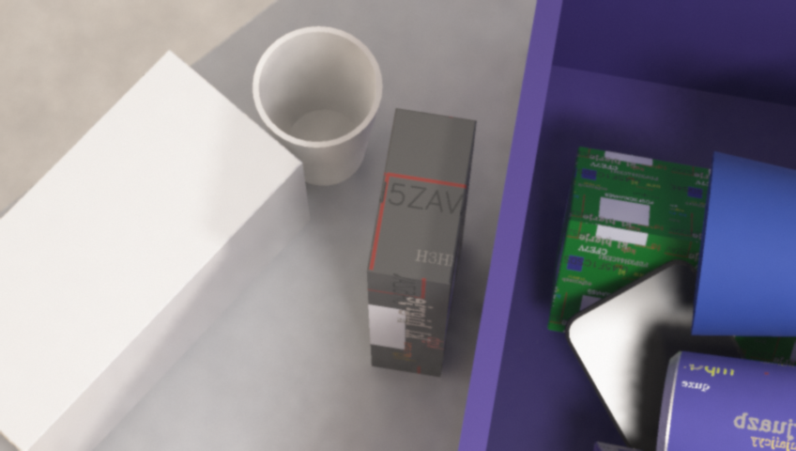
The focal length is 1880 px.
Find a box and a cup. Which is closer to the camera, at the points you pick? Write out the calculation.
Box: at (418, 240), depth ~ 85.9 cm
Cup: at (319, 100), depth ~ 106.7 cm
Comparison: 85.9 < 106.7
Answer: box
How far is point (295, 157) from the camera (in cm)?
96.9
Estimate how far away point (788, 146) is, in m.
1.071
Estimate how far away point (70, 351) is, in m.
0.938
